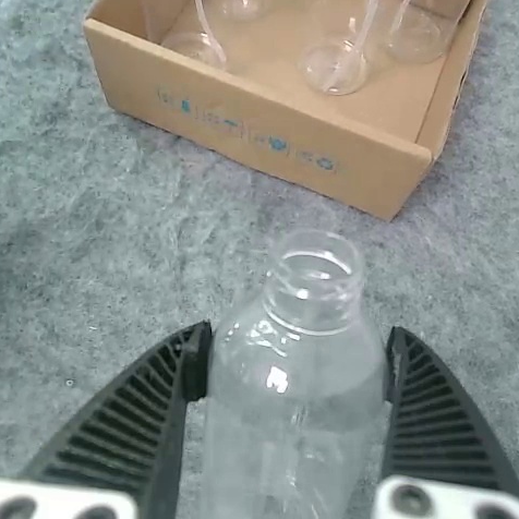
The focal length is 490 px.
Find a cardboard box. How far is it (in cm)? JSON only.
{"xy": [270, 139], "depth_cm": 21.8}
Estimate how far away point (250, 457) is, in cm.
13.8
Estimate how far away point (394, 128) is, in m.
0.263
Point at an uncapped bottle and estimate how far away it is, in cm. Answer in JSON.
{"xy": [293, 409], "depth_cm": 12.7}
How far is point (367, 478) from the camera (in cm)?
18.9
